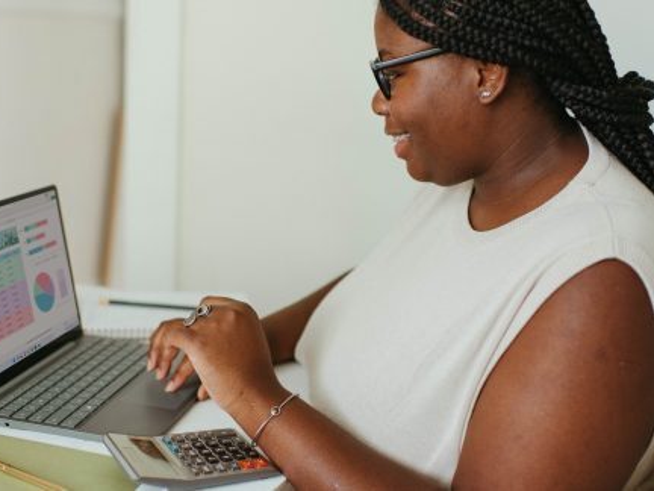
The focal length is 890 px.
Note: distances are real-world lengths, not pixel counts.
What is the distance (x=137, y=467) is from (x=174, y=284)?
125cm

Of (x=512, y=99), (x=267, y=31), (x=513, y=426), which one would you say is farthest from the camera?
(x=267, y=31)

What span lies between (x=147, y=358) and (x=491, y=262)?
0.55 m

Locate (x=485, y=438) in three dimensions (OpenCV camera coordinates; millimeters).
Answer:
(157, 191, 879)

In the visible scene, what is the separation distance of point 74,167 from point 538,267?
1.54m

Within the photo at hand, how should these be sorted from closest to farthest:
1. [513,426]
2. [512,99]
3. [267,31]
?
[513,426] < [512,99] < [267,31]

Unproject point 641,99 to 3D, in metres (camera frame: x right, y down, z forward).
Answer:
(0.38, -0.18, 1.07)

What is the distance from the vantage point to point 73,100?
2154mm

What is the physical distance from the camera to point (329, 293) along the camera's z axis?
1.44 metres

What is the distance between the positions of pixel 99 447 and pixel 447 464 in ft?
1.30

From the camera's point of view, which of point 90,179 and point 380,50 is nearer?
point 380,50

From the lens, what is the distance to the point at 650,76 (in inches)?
67.6

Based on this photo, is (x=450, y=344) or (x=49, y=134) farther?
(x=49, y=134)

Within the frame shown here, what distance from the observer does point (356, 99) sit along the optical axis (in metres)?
1.99

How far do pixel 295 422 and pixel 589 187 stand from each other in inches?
16.5

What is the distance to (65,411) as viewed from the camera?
1.09 meters

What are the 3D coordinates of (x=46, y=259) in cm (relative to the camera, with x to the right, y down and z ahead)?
(-40, 2, 129)

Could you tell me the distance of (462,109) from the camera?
1.03m

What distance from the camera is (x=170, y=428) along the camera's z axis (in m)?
1.10

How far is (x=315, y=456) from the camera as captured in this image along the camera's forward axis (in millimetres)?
972

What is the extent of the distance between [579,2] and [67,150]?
4.80 feet

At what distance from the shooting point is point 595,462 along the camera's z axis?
0.84 metres
